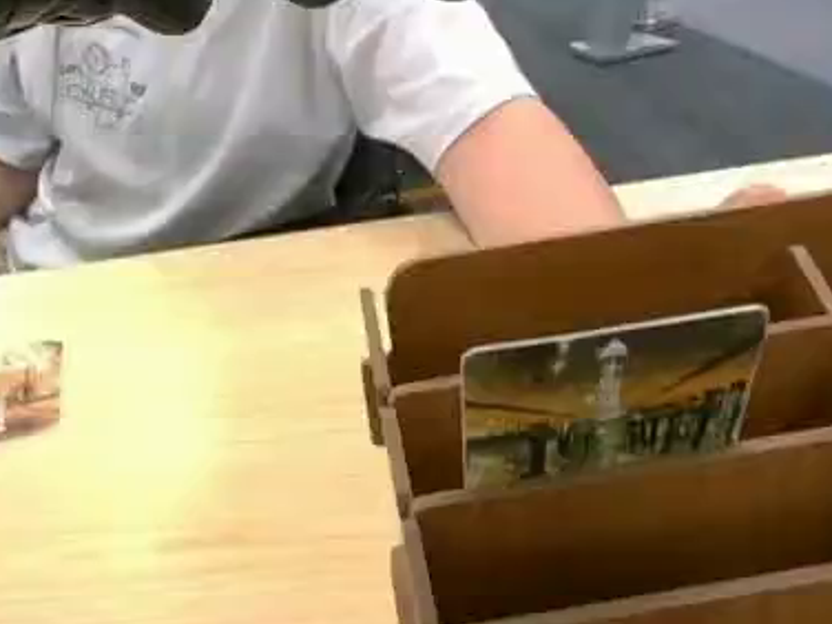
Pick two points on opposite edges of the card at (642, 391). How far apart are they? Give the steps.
True span ≈ 5.1 cm
Opposite edges: (465, 419), (753, 375)
Span in pixels = sqrt((753 - 465)^2 + (419 - 375)^2) = 291 px
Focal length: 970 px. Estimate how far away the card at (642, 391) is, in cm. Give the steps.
Distance = focal length * true span / span in pixels = 970 * 5.1 / 291 = 17.0 cm
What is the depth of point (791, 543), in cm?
18.5
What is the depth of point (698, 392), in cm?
16.9
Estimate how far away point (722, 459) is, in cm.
17.8
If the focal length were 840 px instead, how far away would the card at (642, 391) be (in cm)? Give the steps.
Distance = focal length * true span / span in pixels = 840 * 5.1 / 291 = 14.7 cm
